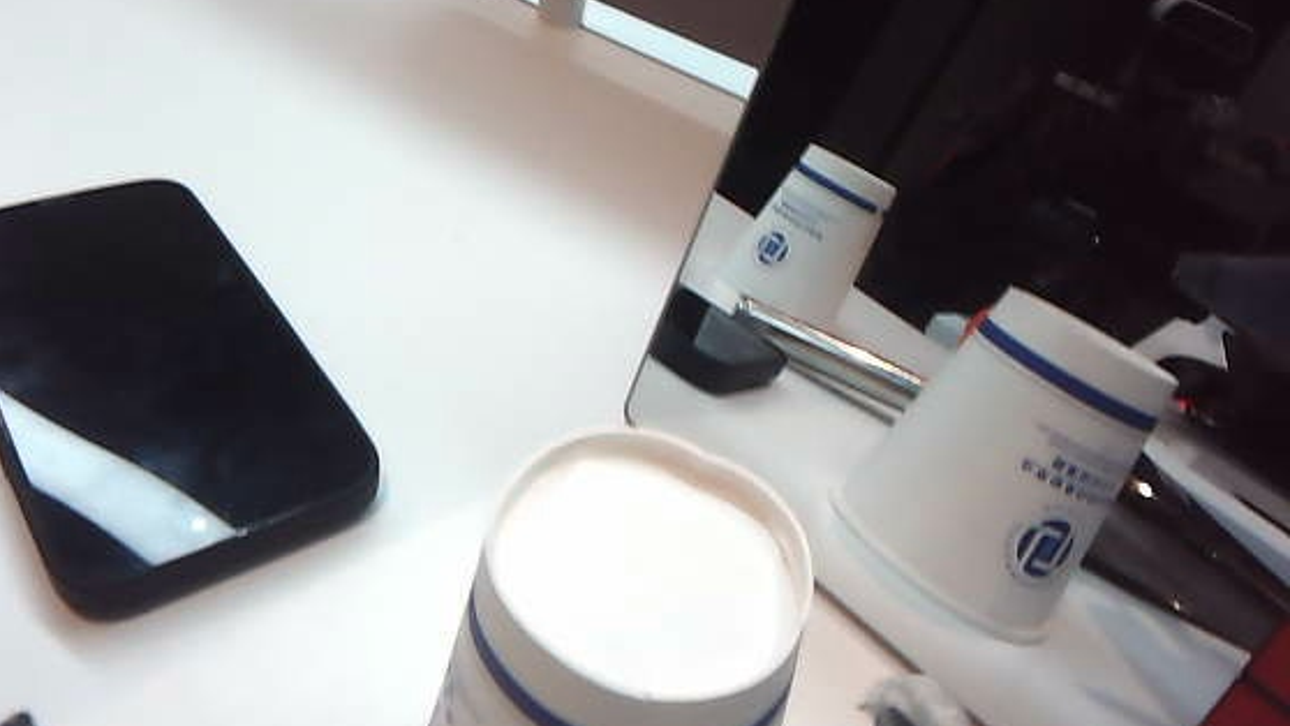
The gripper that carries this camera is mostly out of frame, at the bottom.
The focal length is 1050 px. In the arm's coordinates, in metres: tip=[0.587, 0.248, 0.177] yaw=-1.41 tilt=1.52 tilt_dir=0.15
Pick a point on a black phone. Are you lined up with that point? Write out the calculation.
Black phone: pixel (146, 375)
Where the gripper would land if it went straight down: below the picture
Gap right in the picture: about -0.094 m
Gap up in the picture: about 0.165 m
Picture right, in the arm's axes = (cos(yaw), sin(yaw)) = (cos(-1.41), sin(-1.41)) = (0.160, -0.987)
Picture up, in the arm's axes = (-sin(yaw), cos(yaw)) = (0.987, 0.160)
Move = gap right * picture right + gap up * picture up = -0.094 * (0.160, -0.987) + 0.165 * (0.987, 0.160) = (0.148, 0.119) m
Target = tip + move = (0.587, 0.248) + (0.148, 0.119) = (0.735, 0.367) m
Length of the move = sqrt(0.148^2 + 0.119^2) = 0.190 m
Lined up (within 0.02 m)? 0.190 >= 0.02, so no
